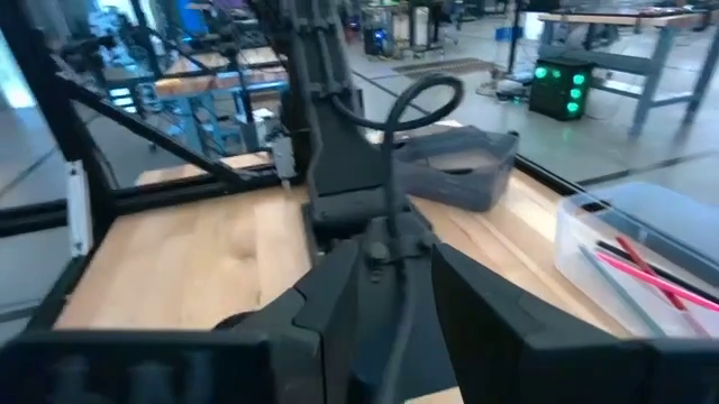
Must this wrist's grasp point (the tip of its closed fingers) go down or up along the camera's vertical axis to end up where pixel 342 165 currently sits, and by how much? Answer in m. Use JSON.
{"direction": "up", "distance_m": 0.043}

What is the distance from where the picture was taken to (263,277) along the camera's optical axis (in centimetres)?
45.7

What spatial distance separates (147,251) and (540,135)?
307.5 centimetres

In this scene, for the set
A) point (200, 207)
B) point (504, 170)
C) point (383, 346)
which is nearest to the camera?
point (383, 346)

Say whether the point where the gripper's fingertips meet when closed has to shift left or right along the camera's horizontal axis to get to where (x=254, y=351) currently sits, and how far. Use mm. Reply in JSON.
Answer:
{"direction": "left", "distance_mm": 21}

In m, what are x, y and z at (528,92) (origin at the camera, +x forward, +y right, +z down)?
(3.782, 1.785, -1.110)

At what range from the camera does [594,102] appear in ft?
11.429

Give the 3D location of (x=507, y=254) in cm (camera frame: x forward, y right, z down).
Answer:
(46.2, 19.0, 7.1)

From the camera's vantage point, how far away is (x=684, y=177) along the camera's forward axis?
2201mm

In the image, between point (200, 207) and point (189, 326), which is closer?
point (189, 326)

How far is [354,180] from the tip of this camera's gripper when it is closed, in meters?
0.155

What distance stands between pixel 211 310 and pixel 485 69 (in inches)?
196.38

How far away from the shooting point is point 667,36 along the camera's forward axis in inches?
100.49

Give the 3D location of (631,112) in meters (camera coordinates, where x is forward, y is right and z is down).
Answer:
(3.219, 2.452, -0.768)

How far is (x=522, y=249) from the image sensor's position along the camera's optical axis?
469mm

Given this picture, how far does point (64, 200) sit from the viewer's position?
0.636 meters

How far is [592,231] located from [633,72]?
3141mm

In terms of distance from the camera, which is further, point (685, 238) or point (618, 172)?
point (618, 172)

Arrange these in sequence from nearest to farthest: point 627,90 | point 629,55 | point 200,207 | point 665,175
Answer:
point 200,207, point 665,175, point 629,55, point 627,90

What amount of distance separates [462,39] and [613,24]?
3.162 meters

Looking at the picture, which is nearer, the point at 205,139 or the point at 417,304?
the point at 417,304

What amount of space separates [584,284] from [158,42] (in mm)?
2190

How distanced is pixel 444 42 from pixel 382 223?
20.012ft

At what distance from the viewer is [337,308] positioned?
0.073m

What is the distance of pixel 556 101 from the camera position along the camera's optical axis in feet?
10.593

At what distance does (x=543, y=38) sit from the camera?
3.610 metres

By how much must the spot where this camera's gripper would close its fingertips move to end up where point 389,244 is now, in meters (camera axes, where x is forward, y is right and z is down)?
(0.063, 0.004, 0.003)
